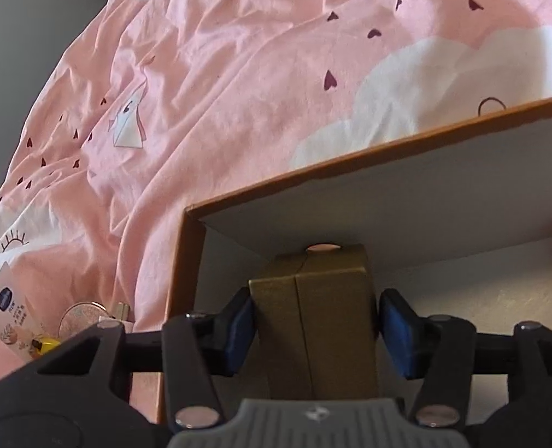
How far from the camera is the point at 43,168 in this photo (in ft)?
1.617

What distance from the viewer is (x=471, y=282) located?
0.199m

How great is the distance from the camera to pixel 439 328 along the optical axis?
0.296ft

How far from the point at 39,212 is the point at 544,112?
466 mm

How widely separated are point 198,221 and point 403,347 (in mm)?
109

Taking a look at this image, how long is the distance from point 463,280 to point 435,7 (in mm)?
177

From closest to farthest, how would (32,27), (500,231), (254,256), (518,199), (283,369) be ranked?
(283,369) → (518,199) → (500,231) → (254,256) → (32,27)

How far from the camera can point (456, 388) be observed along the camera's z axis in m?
0.063

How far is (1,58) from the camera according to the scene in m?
1.297

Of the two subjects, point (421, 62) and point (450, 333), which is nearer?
point (450, 333)

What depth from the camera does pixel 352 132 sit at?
240 mm

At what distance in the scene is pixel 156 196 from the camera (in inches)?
12.18

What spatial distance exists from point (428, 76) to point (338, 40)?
0.259 feet

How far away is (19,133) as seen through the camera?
4.541 ft

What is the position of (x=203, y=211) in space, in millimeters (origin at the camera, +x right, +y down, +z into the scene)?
(-30, -5, 170)

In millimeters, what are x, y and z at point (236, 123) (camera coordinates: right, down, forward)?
(-29, -72, 288)

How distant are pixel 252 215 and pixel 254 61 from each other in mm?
176

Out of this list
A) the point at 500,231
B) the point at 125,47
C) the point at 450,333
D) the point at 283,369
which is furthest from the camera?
the point at 125,47

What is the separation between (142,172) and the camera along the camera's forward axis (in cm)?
35.7

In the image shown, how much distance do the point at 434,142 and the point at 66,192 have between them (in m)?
0.401

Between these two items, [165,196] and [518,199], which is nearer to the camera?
[518,199]

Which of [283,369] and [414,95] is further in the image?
[414,95]

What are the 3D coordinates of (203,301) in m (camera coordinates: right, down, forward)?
(-0.031, 0.033, 0.170)
